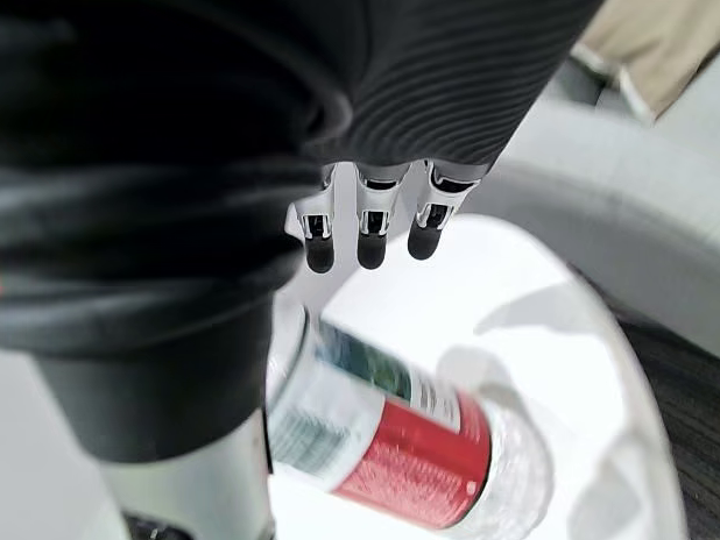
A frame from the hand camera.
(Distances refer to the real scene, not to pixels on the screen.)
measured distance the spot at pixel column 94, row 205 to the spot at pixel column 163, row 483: 1.9 in
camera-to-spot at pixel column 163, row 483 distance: 2.3 in
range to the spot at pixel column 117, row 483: 2.3 in
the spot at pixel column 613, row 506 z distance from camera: 6.2 in
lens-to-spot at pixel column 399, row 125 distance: 2.7 in
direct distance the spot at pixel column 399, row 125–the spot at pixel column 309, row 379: 3.4 in
